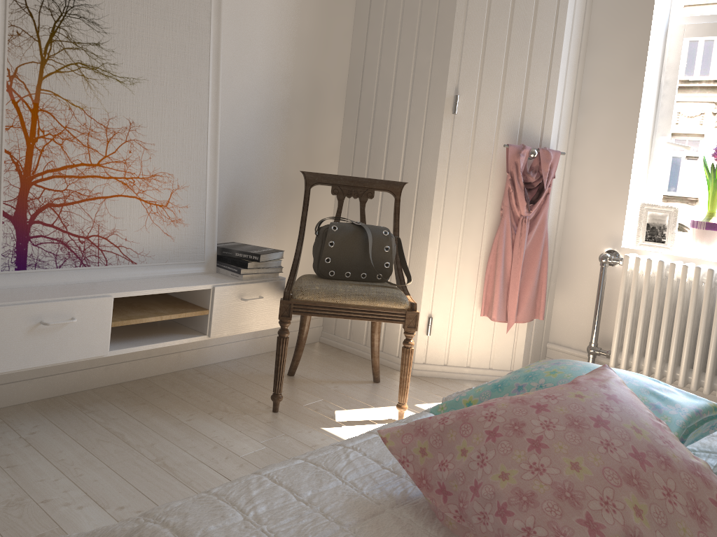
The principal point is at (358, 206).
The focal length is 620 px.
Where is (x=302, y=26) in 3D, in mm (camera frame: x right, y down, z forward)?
(-262, -850, 2910)

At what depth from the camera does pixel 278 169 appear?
290 cm

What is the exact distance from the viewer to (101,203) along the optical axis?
7.00 feet

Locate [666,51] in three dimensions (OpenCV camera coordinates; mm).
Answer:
(1526, -770, 3064)

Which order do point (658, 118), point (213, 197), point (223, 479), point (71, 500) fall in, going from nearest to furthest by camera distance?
point (71, 500)
point (223, 479)
point (213, 197)
point (658, 118)

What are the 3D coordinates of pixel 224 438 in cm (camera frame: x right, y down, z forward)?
(-44, 76, 203)

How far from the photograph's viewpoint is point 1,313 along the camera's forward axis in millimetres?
1729

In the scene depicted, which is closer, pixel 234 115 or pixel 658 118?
pixel 234 115

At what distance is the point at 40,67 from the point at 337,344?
6.22 feet

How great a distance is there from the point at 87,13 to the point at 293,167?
117cm

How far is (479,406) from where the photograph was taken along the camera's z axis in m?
0.82

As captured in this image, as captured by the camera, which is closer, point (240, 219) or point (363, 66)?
point (240, 219)

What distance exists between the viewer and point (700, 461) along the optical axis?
72 centimetres

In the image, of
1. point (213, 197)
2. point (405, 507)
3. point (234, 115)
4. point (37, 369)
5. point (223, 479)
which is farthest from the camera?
point (234, 115)

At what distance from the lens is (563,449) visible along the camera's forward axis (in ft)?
2.27

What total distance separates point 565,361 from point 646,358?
188 centimetres

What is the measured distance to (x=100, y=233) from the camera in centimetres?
213

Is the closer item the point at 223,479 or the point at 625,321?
the point at 223,479

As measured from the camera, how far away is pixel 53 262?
6.60 ft

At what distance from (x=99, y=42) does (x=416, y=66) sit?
1.41 m

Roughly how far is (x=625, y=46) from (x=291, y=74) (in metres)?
1.59

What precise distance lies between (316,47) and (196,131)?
0.86m

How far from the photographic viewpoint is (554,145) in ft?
9.51
